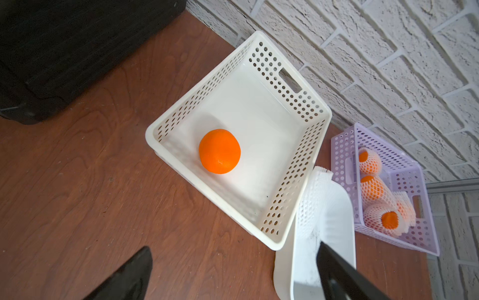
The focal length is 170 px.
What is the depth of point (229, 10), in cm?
42.9
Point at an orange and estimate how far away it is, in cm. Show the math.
Position in the image: (220, 151)
Opposite edges: (199, 156), (239, 146)
Size in pixels = √((239 - 199)² + (156 - 146)²) = 41 px
Physical size ≈ 7.5 cm
Depth = focal length × physical size / size in pixels = 170 × 7.5 / 41 = 31.1 cm
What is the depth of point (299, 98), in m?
0.44
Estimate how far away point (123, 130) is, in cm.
28.7
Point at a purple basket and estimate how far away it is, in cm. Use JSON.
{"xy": [401, 173], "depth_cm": 57.9}
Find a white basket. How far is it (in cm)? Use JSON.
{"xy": [243, 100], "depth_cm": 41.0}
